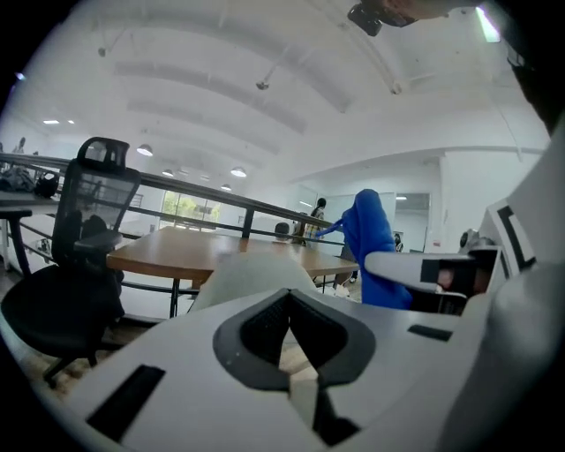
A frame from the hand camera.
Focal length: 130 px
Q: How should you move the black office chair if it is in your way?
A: Push it slowly by its backrest so that it rolls without tipping over or hitting the table.
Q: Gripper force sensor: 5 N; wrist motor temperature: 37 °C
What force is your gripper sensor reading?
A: My gripper force sensor is reading 5 N.
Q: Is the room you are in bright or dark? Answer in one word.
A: Bright
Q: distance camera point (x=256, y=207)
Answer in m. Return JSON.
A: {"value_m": 1.00}
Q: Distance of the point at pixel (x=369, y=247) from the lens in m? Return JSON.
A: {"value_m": 0.13}
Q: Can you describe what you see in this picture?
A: A wrist or gripper camera view shows gripper jaws in front, with a black mesh office chair, a wooden table, a bright blue item and a railing in a white room with ceiling lamps.
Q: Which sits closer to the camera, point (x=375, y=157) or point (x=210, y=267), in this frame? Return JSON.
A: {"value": "point (x=210, y=267)"}
